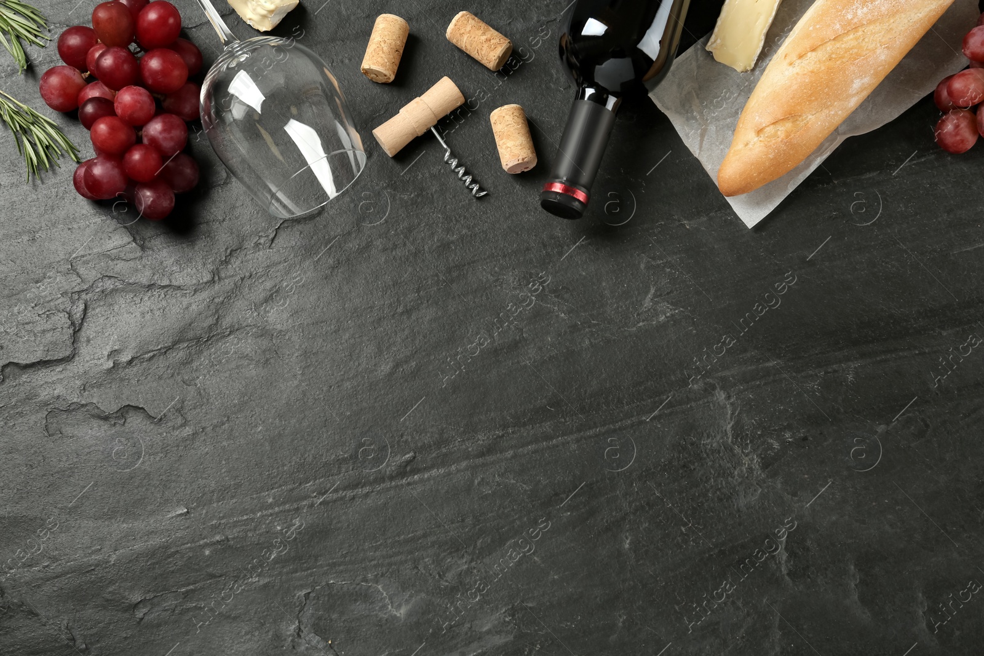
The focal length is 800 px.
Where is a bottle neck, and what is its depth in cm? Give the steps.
Position in the image: (580, 152)
Edge pixels: (558, 216), (603, 88)
Span in the image = sqrt((603 - 558)^2 + (216 - 88)^2) = 136 px
True span: about 8.9 cm
Depth = focal length * true span / span in the image = 800 * 8.9 / 136 = 52.4 cm
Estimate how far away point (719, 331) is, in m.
0.583
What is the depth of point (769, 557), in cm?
57.2
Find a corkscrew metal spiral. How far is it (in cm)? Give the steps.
Position in the image: (460, 169)
Edge pixels: (431, 128), (480, 197)
Span in the image = sqrt((480 - 431)^2 + (197 - 128)^2) = 85 px
True span: about 6.2 cm
Depth = focal length * true span / span in the image = 800 * 6.2 / 85 = 58.4 cm
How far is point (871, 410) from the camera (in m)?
0.577
